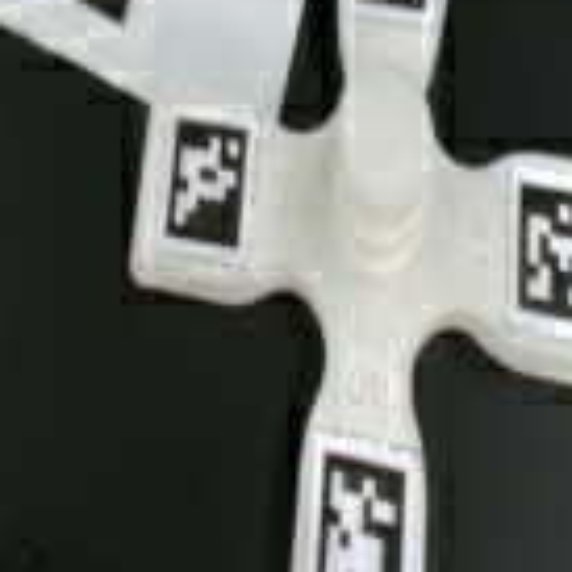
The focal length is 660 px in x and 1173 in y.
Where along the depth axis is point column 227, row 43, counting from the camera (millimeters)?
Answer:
About 198 mm.
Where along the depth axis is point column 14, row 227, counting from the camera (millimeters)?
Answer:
About 192 mm.
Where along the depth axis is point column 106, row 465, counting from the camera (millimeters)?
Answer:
About 178 mm.
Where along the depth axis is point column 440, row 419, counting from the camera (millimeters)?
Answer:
About 174 mm.
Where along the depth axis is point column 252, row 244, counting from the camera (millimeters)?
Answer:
About 174 mm.
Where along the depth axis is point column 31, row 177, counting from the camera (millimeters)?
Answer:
About 194 mm.
